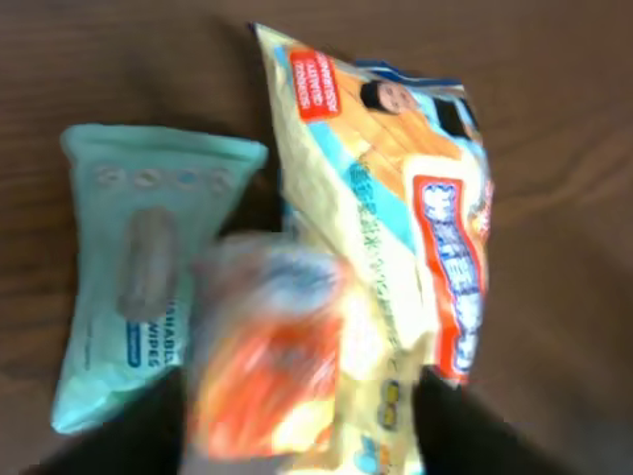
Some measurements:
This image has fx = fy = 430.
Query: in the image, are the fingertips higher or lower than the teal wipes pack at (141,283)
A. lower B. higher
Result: A. lower
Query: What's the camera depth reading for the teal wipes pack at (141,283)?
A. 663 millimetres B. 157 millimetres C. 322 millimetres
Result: B. 157 millimetres
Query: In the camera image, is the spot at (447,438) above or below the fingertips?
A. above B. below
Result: B. below
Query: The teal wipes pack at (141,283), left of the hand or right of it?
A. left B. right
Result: A. left
